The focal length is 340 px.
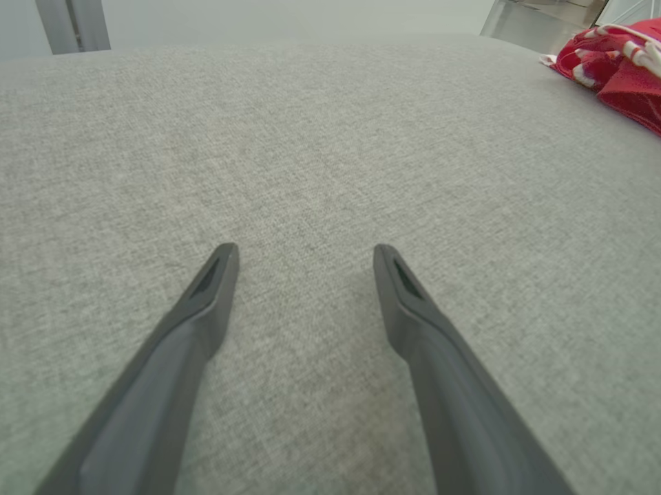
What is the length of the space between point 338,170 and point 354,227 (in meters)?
0.033

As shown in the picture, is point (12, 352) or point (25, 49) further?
point (25, 49)

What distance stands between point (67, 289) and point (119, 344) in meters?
0.024

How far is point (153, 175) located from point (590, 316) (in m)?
0.161

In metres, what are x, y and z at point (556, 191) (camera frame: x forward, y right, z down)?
(0.168, 0.108, -0.027)

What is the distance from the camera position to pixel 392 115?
186 mm

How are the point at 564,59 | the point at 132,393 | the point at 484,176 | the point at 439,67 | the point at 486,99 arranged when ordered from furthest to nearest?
the point at 564,59
the point at 439,67
the point at 486,99
the point at 484,176
the point at 132,393

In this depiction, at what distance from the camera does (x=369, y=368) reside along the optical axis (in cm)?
8.9

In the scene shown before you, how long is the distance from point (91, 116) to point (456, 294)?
0.166 meters

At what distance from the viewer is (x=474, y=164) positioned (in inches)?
6.59

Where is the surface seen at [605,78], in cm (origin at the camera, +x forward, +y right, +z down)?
(29.7, 23.9, -14.7)

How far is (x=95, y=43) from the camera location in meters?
0.419

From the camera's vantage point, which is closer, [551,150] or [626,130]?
[551,150]

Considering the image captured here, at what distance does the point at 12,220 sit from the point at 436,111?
0.688 feet

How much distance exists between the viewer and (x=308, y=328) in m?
0.092

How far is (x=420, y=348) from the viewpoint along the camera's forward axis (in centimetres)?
7.6

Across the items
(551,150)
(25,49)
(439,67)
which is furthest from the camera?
(25,49)

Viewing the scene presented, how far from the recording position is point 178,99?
0.520 feet

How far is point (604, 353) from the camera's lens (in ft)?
0.364

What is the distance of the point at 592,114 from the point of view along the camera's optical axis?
262 mm

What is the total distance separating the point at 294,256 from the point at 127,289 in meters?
0.049

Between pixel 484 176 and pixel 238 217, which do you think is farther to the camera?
pixel 484 176

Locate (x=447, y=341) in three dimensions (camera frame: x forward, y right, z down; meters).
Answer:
(0.075, 0.025, 0.020)
